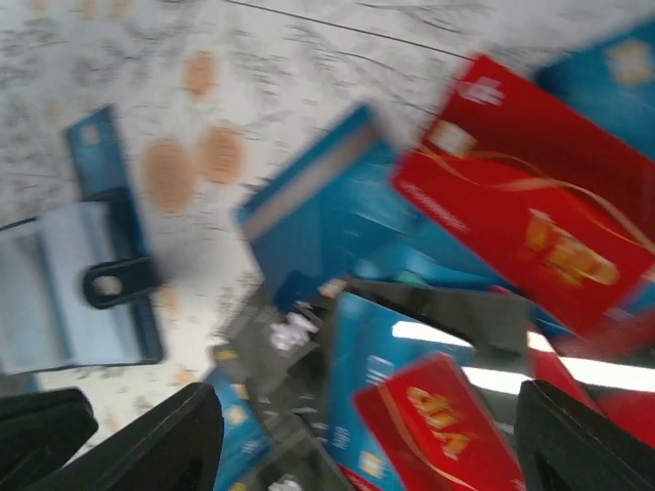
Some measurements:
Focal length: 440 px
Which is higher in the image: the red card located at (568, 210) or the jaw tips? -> the red card located at (568, 210)
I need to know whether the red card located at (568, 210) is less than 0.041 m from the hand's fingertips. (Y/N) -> N
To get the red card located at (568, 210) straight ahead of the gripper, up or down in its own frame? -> up
